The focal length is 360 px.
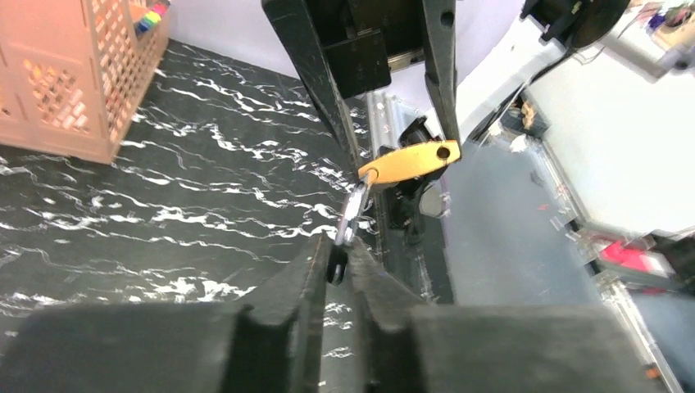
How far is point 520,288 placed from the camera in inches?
25.44

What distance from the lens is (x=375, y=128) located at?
76.2 centimetres

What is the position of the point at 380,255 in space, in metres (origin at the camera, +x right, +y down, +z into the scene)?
(0.063, 0.088, 0.565)

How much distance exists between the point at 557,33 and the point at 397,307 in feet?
1.570

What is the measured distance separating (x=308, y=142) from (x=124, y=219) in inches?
13.00

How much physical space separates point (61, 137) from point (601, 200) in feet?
9.077

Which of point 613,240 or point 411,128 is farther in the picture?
point 613,240

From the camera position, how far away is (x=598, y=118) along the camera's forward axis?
2.393 m

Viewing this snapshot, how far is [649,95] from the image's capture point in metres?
2.126

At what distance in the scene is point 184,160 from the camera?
526 millimetres

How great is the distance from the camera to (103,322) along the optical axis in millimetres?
33

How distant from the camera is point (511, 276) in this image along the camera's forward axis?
65.5 cm

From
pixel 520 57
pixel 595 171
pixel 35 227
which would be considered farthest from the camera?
pixel 595 171

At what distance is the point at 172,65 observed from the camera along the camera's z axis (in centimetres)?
63.6

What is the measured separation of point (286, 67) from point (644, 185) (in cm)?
233.5

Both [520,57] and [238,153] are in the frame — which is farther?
[238,153]

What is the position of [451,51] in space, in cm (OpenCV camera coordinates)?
(6.4, -8.6, 20.3)
